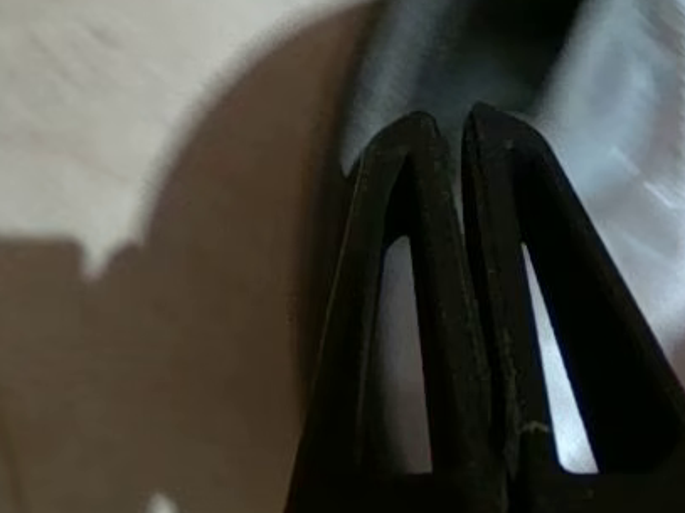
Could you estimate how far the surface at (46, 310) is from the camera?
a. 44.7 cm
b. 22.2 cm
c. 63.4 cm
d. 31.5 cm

a

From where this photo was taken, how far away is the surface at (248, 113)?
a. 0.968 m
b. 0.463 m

b

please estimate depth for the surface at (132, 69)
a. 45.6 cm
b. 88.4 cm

a

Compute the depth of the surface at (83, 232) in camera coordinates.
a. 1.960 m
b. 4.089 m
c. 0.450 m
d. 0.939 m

c

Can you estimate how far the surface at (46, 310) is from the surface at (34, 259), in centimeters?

2.1 cm.

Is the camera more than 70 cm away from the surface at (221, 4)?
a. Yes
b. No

b

